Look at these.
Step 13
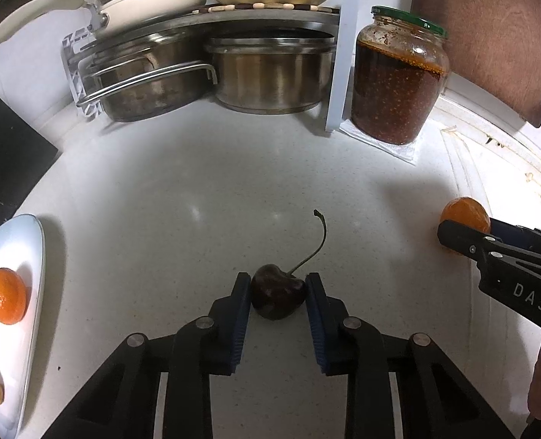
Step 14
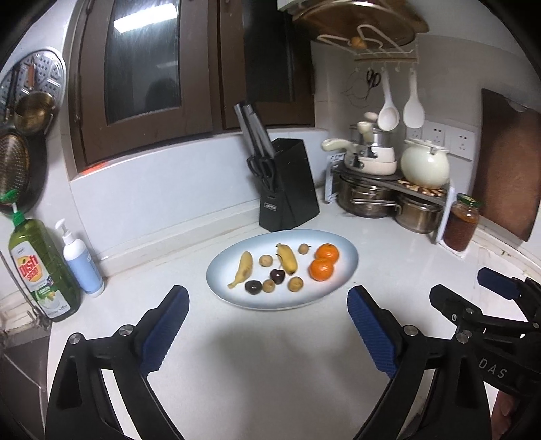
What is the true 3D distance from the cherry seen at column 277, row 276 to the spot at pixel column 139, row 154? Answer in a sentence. The segment joining the cherry seen at column 277, row 276 and the spot at pixel column 139, row 154 has a length of 40.1 centimeters.
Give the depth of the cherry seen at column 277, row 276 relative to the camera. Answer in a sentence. The range from the camera to the cherry seen at column 277, row 276 is 37.1 centimeters.
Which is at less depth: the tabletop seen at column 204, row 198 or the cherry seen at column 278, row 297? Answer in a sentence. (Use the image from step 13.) The tabletop seen at column 204, row 198 and the cherry seen at column 278, row 297 differ in depth, and the closer of them is the cherry.
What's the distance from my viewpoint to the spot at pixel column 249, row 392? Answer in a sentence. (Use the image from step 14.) Along the camera's viewing axis, the spot at pixel column 249, row 392 is 20.3 centimeters out.
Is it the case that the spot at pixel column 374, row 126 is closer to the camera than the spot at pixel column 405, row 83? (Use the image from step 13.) No.
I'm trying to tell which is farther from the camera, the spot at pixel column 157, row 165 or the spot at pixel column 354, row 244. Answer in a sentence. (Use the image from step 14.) Checking the spot at pixel column 157, row 165 against the spot at pixel column 354, row 244, the farther from the camera turns out to be the spot at pixel column 354, row 244.
